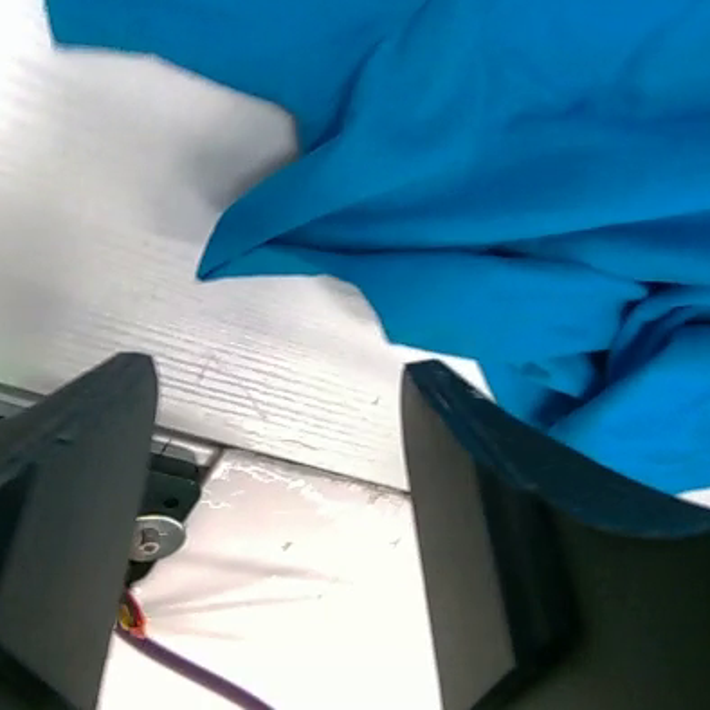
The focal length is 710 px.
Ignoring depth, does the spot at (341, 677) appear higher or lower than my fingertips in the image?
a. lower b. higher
a. lower

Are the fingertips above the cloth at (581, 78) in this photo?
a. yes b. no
b. no

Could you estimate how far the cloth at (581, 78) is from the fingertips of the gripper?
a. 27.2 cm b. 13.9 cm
b. 13.9 cm

